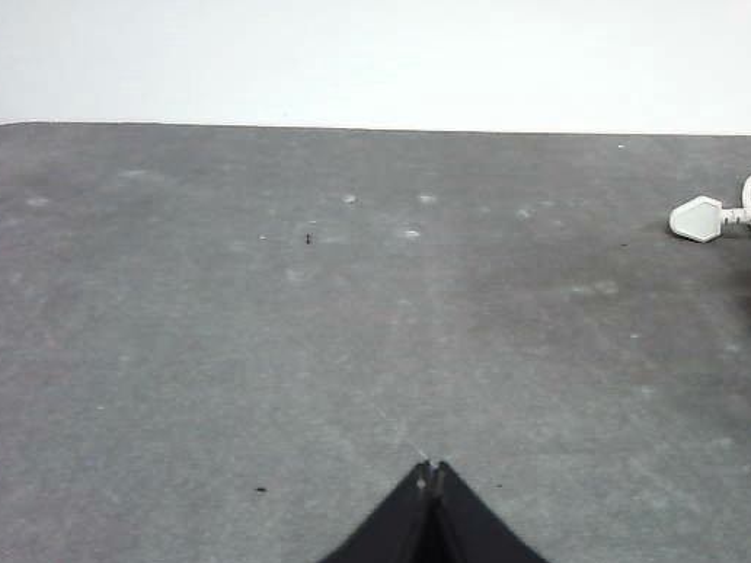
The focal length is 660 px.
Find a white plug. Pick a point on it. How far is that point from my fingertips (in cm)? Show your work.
Where the fingertips would meet: at (436, 508), depth ≈ 12.3 cm
White plug: at (697, 217), depth ≈ 50.4 cm
Forward = object depth - fingertip depth = 50.4 - 12.3 = 38.1 cm
Right of the fingertips ≈ 20.1 cm
Down from the fingertips ≈ -13.1 cm
Distance = √(forward² + right² + down²) = √(38.1² + 20.1² + (-13.1)²) = 45.0 cm
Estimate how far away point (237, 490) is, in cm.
27.4
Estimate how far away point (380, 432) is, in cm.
30.7
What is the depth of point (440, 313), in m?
0.40
